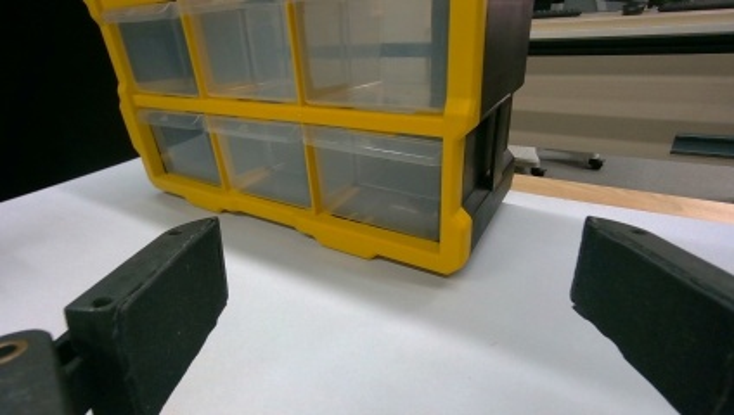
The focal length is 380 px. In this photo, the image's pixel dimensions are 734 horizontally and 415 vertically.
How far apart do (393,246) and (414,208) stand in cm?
3.3

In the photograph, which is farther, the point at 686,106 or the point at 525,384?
the point at 686,106

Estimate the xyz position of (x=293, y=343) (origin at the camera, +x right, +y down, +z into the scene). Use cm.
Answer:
(-4.5, 8.4, 23.2)

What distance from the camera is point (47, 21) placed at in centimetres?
110.4

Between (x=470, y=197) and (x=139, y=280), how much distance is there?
239 mm

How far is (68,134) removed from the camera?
1209 mm

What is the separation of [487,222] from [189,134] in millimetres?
309

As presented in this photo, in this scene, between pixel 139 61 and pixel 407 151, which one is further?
pixel 139 61

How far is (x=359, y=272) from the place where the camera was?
29.3cm

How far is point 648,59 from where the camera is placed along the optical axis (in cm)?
110.4

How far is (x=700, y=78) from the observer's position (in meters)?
1.065

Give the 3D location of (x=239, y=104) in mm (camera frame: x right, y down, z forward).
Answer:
(-108, -88, 321)

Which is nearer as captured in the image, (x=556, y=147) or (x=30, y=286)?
(x=30, y=286)

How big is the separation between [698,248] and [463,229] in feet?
0.652

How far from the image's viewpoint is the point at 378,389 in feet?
0.651

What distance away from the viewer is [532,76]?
4.259ft

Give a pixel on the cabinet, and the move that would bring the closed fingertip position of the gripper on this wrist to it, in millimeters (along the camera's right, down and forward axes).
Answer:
(321,121), offset (-42, -70, 168)

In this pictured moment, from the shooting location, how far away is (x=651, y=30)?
1.016 metres
